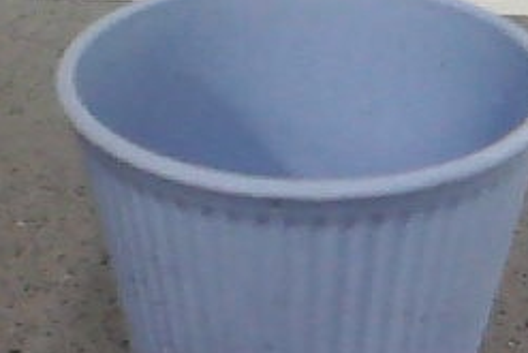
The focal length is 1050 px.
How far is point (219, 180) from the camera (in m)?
0.148
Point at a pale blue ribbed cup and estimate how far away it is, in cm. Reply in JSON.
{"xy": [311, 144], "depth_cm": 22.3}
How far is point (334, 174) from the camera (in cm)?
22.6
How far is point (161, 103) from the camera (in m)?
0.204
